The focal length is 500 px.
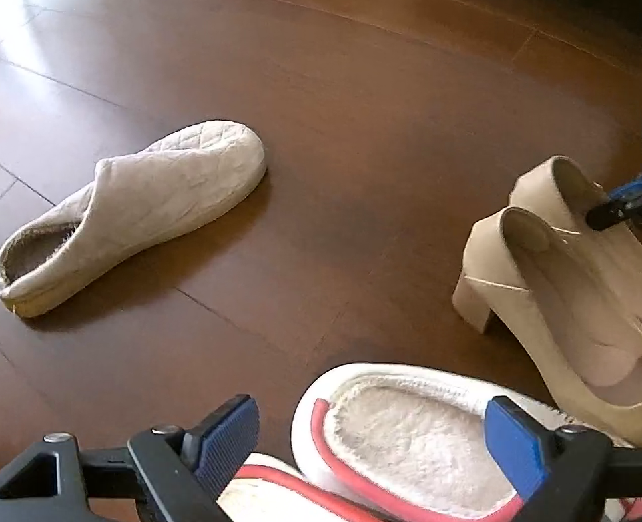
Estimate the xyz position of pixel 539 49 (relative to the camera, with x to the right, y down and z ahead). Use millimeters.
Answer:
(286, -294, 589)

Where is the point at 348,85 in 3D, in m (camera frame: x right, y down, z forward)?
(0.027, -0.200, 0.544)

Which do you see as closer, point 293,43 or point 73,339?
point 73,339

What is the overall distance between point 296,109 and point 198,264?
21.0 cm

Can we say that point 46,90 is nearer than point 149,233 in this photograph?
No

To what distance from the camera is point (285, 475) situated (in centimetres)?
27.4

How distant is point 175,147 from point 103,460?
1.273 feet

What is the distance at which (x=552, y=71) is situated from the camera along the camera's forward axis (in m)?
0.561

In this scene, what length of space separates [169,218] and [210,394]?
5.89 inches

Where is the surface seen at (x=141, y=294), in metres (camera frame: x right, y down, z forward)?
(-0.153, 0.026, 0.405)

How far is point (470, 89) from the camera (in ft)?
1.752

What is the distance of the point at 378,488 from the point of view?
256 millimetres

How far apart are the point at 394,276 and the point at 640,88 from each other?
0.469 metres

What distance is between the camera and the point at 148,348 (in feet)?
1.235

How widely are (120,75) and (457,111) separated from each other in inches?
16.78

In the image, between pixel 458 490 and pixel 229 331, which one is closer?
pixel 458 490

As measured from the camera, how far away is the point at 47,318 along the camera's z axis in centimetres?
39.7

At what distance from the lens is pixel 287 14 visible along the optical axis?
64.5cm

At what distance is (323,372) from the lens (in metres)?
0.359

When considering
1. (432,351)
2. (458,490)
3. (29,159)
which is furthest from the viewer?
(29,159)

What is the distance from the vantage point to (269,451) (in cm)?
32.8

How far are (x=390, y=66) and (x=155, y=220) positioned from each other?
33.4 cm

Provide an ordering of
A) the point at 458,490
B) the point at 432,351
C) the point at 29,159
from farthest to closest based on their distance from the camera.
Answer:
the point at 29,159
the point at 432,351
the point at 458,490
